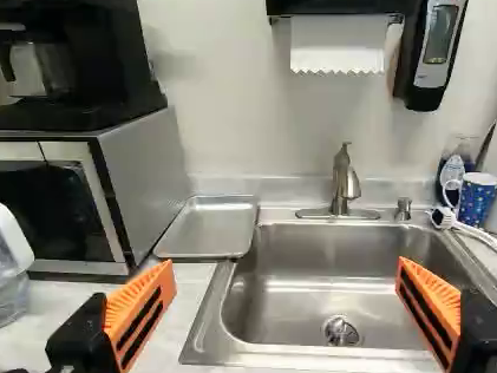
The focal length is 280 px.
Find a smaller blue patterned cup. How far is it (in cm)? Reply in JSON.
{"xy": [479, 187], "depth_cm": 72.7}
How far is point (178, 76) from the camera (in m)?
0.79
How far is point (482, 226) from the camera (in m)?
0.79
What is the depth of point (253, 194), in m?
0.94
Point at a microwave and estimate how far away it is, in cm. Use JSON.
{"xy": [95, 196], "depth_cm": 50.3}
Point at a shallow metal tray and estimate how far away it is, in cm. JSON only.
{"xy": [213, 228], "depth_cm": 80.1}
